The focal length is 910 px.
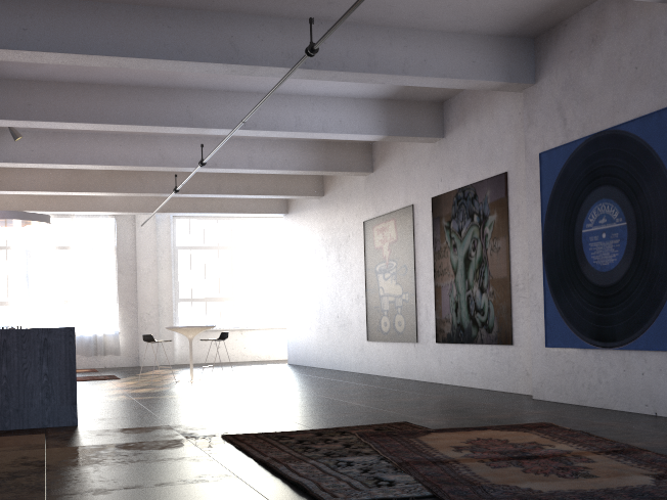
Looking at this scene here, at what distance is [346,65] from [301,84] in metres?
2.43

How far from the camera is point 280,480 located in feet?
17.3

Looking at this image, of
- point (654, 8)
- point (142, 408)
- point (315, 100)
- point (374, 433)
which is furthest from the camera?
point (315, 100)

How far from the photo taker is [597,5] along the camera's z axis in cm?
890

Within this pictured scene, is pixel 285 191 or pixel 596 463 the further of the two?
pixel 285 191

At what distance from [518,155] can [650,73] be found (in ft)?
9.24

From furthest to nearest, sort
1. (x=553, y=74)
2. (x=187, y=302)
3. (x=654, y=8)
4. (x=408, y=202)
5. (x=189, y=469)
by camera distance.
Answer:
(x=187, y=302)
(x=408, y=202)
(x=553, y=74)
(x=654, y=8)
(x=189, y=469)

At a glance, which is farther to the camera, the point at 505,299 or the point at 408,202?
the point at 408,202

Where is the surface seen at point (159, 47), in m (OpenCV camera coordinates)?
(-1.65, -1.91, 8.80)

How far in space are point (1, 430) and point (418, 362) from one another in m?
6.78

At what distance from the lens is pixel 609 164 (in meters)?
8.66

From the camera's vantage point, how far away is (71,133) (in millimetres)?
14150

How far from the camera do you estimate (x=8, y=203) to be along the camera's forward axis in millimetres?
19244

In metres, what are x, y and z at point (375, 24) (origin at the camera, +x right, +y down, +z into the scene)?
(0.44, -2.31, 9.46)

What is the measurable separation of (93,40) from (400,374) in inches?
304

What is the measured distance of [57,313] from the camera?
72.4 ft

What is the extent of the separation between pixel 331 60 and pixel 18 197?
11995 millimetres

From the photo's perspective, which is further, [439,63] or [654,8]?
[439,63]

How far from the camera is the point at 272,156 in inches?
594

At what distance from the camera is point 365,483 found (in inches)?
195

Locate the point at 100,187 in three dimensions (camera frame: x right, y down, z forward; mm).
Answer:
(-4302, -1141, 17037)

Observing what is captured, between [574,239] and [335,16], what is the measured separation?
3295 millimetres

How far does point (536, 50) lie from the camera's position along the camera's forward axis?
9999 mm
